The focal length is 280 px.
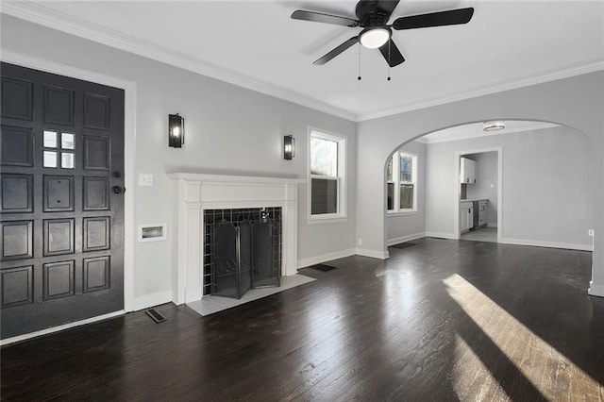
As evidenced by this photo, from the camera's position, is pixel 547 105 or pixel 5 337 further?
pixel 547 105

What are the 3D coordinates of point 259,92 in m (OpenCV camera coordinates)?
(-0.60, -1.53, 3.96)

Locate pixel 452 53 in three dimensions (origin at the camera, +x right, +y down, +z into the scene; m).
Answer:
(1.66, -1.63, 3.10)

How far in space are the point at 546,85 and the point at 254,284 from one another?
4532 mm

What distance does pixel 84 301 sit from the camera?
104 inches

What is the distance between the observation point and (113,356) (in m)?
2.11

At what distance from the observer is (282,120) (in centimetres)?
427

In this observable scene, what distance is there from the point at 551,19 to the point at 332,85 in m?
2.35

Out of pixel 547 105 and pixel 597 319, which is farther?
pixel 547 105

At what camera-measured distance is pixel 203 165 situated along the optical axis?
3.40m

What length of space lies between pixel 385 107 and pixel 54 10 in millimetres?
4420

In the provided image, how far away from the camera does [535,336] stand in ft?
7.92

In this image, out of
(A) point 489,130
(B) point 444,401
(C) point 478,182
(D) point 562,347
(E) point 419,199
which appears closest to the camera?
(B) point 444,401

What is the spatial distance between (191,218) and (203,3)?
2.02 meters

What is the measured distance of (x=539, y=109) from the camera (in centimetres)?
366

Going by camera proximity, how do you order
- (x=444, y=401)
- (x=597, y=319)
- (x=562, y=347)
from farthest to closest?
(x=597, y=319) → (x=562, y=347) → (x=444, y=401)

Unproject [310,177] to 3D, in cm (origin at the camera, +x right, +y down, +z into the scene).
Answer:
(13, -39, 473)

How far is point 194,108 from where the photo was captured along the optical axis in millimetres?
3324

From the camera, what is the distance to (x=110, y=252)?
277 cm

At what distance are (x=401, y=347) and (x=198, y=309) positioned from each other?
2.00 m

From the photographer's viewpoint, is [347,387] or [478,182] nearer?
[347,387]

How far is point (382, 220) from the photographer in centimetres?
524

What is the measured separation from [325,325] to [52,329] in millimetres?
2411
